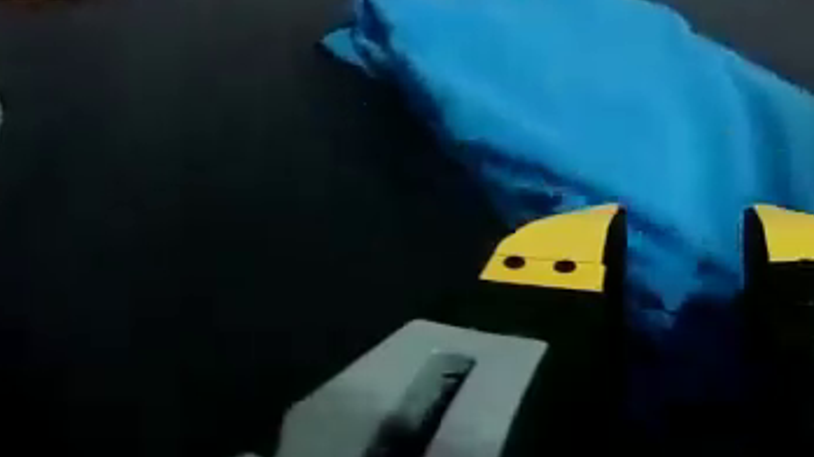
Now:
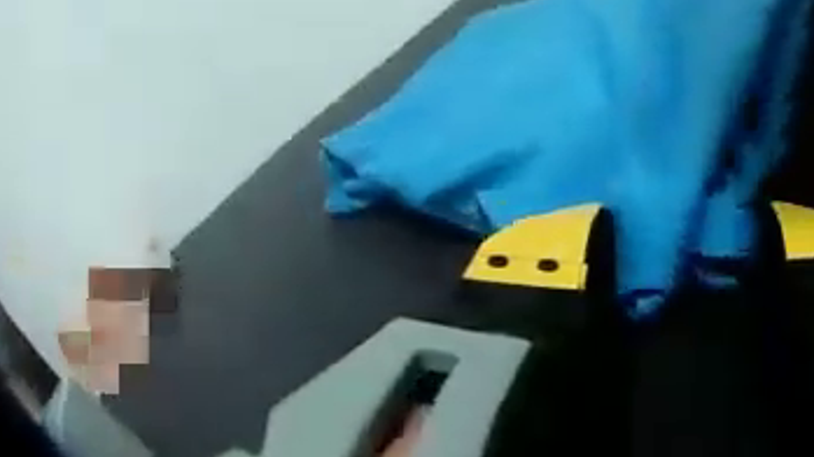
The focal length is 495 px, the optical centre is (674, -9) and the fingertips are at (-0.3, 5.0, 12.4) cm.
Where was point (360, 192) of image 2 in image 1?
[372, 58]
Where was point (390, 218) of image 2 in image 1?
[382, 97]
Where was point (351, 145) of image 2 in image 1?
[395, 13]
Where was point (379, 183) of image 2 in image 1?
[408, 72]
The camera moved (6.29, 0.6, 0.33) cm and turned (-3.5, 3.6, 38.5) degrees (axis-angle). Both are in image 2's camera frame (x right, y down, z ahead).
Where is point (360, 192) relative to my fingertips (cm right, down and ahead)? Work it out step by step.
Match in image 1: (372, 58)
Lens distortion: too large to triangulate
Depth by eye ~ 22.0 cm
Right of the camera ~ -17.7 cm
Down from the camera ~ 11.3 cm
Offset = (right, down, depth) - fingertips = (-17.7, 11.3, 22.0) - (-0.3, 5.0, 12.4) = (-17.4, 6.3, 9.6) cm
Between the fingers? no
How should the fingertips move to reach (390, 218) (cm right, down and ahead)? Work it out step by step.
Match in image 1: (382, 97)
Lens distortion: too large to triangulate
Depth by eye ~ 21.1 cm
Right of the camera ~ -15.1 cm
Down from the camera ~ 12.1 cm
Offset = (right, down, depth) - fingertips = (-15.1, 12.1, 21.1) - (-0.3, 5.0, 12.4) = (-14.8, 7.1, 8.7) cm
Between the fingers? no
